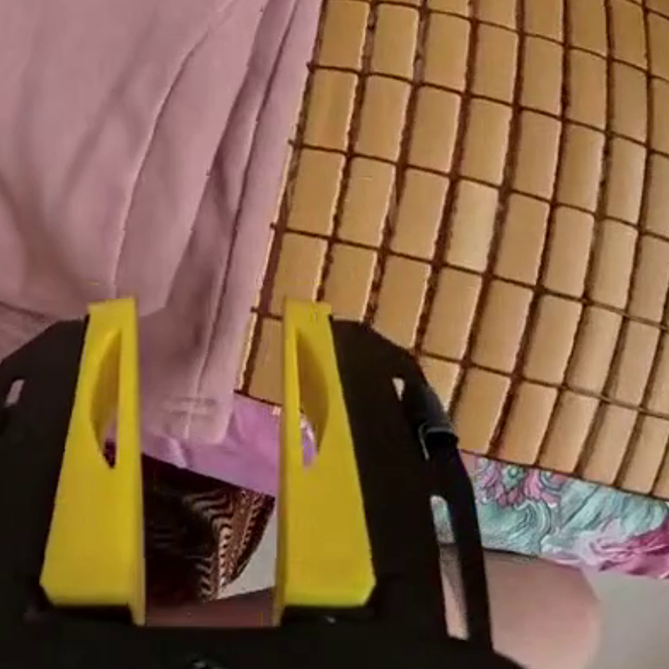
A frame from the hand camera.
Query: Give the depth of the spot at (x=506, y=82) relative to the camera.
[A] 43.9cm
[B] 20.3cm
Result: B
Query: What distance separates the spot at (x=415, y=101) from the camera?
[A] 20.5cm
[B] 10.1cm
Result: A
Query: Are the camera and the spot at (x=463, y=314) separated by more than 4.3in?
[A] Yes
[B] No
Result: A
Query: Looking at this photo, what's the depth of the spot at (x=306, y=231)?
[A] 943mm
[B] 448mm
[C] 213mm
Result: C
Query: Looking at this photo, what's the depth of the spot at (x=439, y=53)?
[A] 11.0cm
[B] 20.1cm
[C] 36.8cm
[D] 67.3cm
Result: B
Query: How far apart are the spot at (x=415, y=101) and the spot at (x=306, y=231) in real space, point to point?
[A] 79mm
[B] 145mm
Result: A
